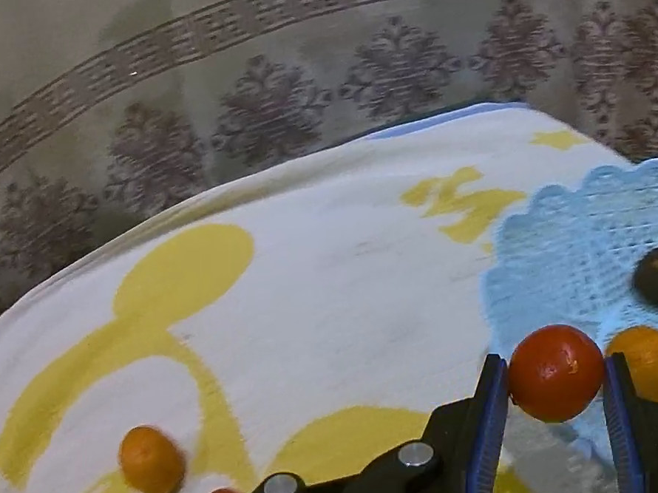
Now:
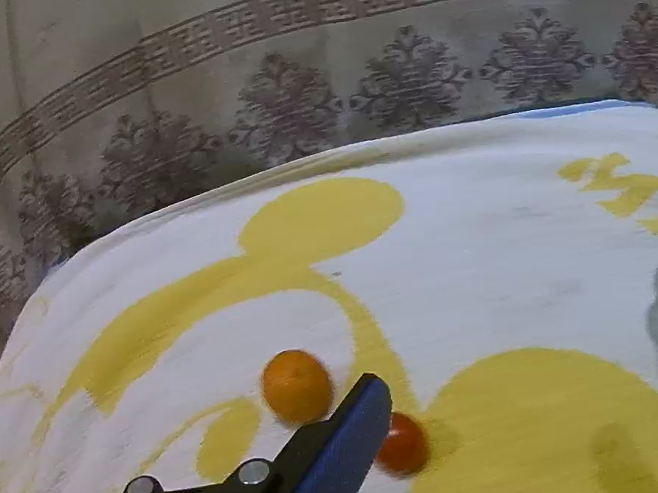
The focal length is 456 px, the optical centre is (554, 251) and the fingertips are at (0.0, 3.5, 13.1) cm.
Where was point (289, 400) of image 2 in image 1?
[144, 477]
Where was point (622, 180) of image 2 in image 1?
[467, 199]
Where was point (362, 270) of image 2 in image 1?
[211, 329]
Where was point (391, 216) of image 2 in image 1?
[241, 265]
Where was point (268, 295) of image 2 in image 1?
[133, 364]
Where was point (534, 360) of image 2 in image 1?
[365, 418]
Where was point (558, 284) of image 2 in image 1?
[393, 329]
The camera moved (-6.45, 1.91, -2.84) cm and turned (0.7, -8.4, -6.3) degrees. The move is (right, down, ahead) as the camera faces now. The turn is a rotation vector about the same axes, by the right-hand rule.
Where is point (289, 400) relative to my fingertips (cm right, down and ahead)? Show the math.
In image 1: (144, 477)
Lens distortion: too large to triangulate
Estimated depth ≈ 19.3 cm
Right of the camera ≈ -13.4 cm
Down from the camera ≈ 7.5 cm
Offset = (right, down, depth) − fingertips = (-13.4, 7.5, 19.3) − (0.0, 3.5, 13.1) = (-13.4, 4.0, 6.2) cm
Is that point where the fingertips would close? no
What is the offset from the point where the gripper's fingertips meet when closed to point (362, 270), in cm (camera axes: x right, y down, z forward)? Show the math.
In image 1: (211, 329)
Lens distortion: too large to triangulate
Estimated depth ≈ 29.8 cm
Right of the camera ≈ -13.4 cm
Down from the camera ≈ 1.3 cm
Offset = (right, down, depth) − fingertips = (-13.4, 1.3, 29.8) − (0.0, 3.5, 13.1) = (-13.4, -2.2, 16.7) cm
Is that point where the fingertips would close? no
